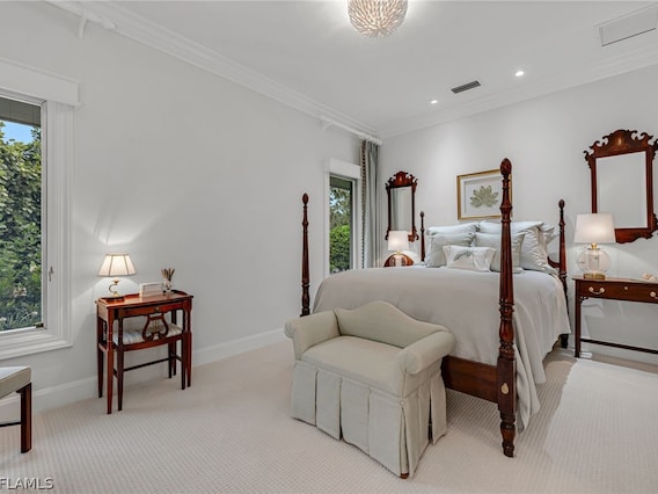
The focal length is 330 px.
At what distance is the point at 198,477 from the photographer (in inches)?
65.4

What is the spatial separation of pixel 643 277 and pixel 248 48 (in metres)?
4.27

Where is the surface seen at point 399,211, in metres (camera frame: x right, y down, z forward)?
(1.08, -0.54, 4.98)

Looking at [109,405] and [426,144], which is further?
[426,144]

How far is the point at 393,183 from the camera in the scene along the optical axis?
5.05 m

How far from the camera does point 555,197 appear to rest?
358 centimetres

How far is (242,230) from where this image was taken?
3.56m

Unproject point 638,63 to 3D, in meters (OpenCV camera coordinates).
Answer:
(3.00, -1.78, 3.04)

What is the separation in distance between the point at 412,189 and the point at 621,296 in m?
2.72

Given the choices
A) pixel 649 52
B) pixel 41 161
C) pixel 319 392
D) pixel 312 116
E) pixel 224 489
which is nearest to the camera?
pixel 224 489

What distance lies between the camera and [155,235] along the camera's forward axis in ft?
9.57

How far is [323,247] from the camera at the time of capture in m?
4.49

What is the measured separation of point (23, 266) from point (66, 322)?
0.49 meters

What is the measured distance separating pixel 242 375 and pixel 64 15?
3.07 metres

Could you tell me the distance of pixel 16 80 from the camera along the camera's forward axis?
2.26m

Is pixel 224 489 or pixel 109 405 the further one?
pixel 109 405

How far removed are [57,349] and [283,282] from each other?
2100mm

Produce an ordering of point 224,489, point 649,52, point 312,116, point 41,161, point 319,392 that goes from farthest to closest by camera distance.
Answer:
1. point 312,116
2. point 649,52
3. point 41,161
4. point 319,392
5. point 224,489

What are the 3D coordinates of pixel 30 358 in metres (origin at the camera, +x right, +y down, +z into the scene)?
(-2.03, 0.76, 2.33)

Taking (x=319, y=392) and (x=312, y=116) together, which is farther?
(x=312, y=116)

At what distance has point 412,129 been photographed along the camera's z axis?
4.81 metres

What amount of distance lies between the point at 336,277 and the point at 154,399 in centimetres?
166

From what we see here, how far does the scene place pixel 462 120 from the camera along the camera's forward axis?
4308 millimetres
